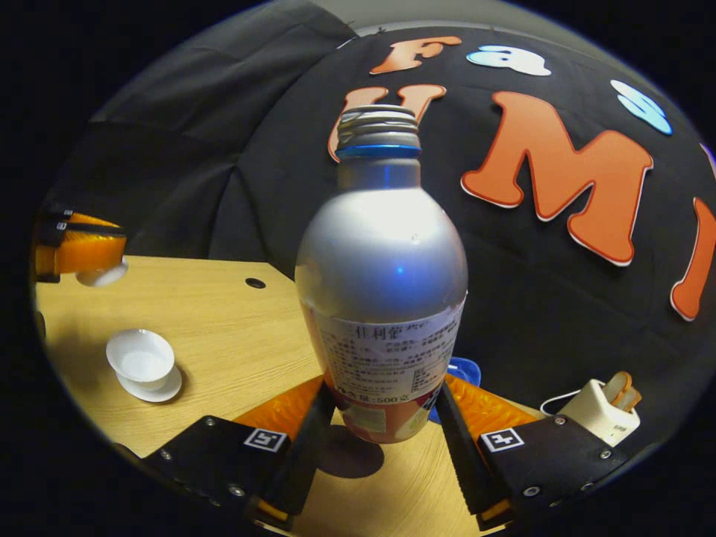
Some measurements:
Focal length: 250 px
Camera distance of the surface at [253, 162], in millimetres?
About 624mm.
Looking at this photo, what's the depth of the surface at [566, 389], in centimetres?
About 29.1cm.
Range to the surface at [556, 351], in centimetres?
About 30.8cm.
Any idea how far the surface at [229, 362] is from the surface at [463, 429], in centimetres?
About 28.6cm.
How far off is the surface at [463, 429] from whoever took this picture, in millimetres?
About 73mm.
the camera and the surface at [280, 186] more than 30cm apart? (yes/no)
Yes.
